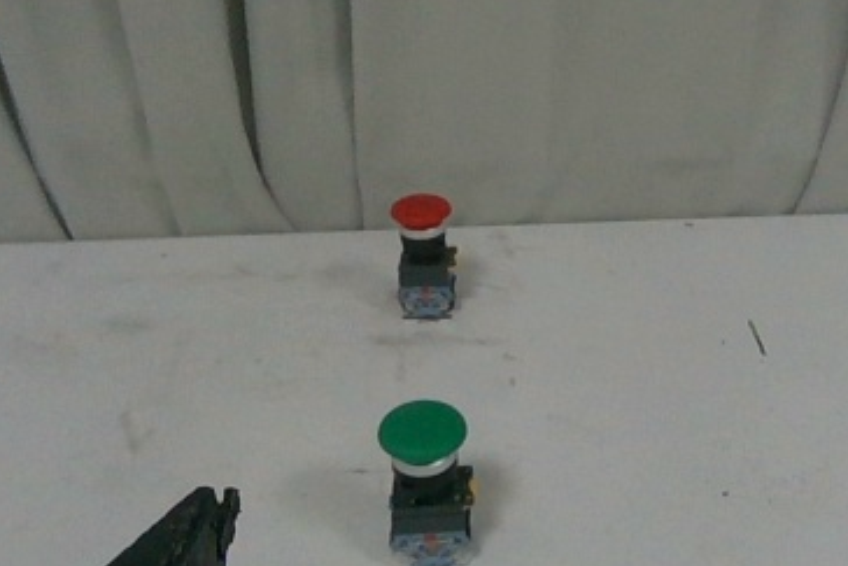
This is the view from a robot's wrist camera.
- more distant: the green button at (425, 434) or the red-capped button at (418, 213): red-capped button
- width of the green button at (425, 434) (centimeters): 4
